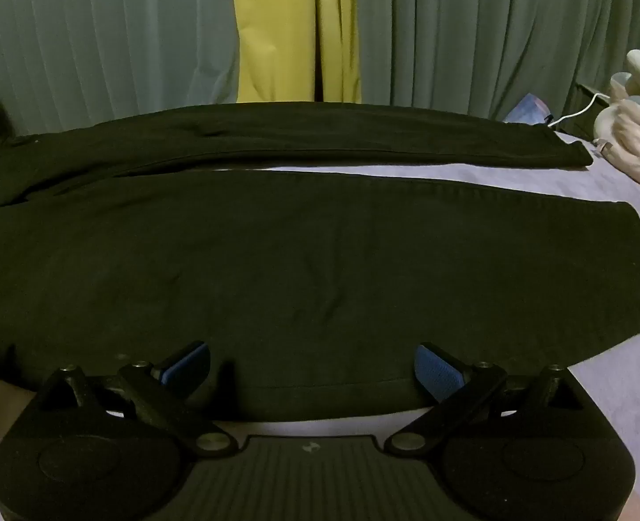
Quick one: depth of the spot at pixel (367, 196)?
Around 227 mm.
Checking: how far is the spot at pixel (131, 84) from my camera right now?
Around 842 mm.
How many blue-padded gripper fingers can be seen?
Two
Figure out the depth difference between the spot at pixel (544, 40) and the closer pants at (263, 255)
Around 552 mm.
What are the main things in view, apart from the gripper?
Dark green pants, a pale sheet, grey and yellow curtains, a white cord
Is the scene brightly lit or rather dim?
Rather dim
